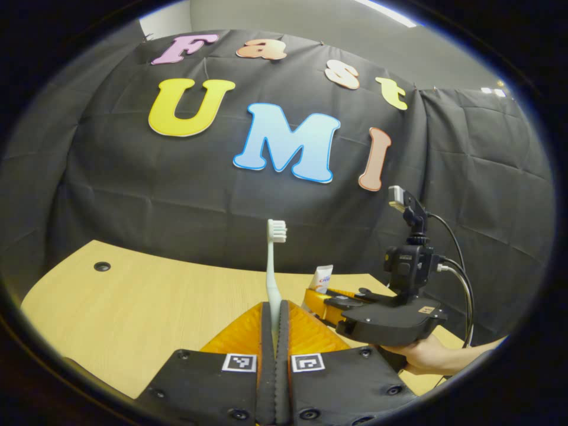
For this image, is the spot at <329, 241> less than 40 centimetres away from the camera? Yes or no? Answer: no
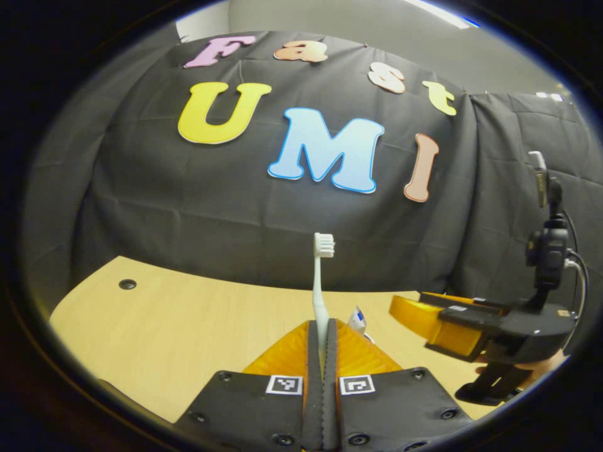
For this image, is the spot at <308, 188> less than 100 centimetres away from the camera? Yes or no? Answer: yes
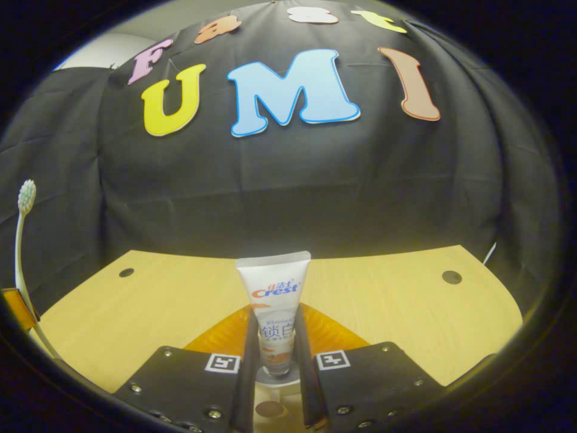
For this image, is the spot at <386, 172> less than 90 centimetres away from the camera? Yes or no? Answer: yes
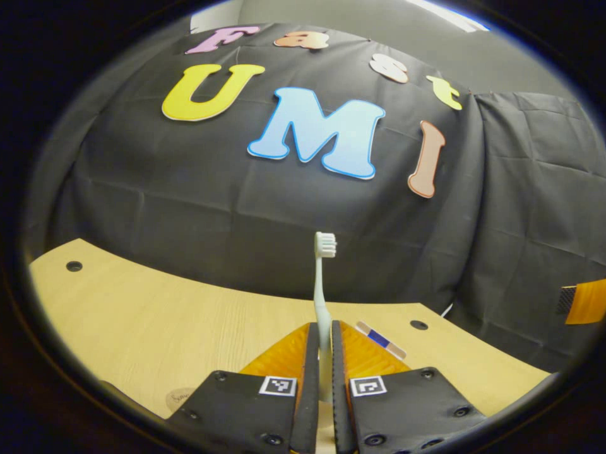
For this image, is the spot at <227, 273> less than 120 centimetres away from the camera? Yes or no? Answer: yes
